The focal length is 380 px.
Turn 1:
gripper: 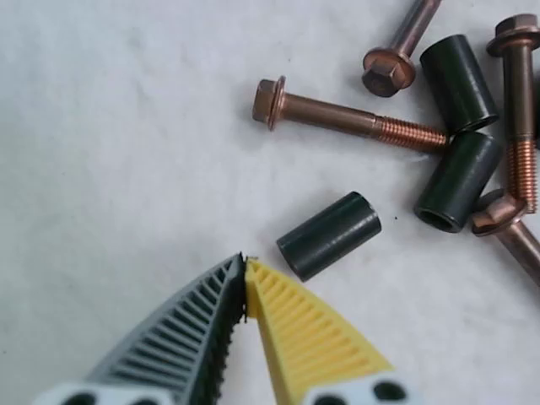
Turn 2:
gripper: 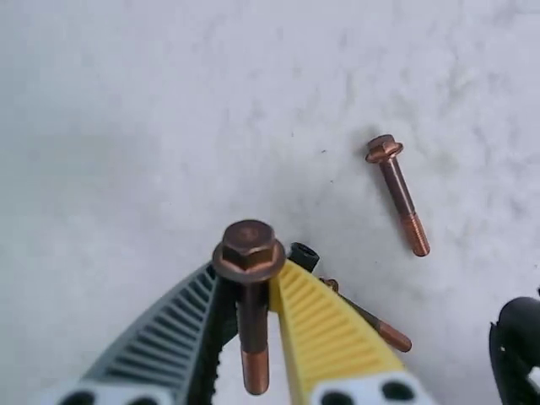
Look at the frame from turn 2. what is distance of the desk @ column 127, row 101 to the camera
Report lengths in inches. 8.1 inches
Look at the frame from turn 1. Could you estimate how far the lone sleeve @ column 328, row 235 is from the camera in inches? 5.5 inches
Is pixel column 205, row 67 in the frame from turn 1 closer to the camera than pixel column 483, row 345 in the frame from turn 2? yes
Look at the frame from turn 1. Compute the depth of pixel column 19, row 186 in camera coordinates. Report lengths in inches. 6.2 inches
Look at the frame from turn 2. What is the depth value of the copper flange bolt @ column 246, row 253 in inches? 4.4 inches
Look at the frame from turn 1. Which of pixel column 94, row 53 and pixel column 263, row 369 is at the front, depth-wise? pixel column 263, row 369
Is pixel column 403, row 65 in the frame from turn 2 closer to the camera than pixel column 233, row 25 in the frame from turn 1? no
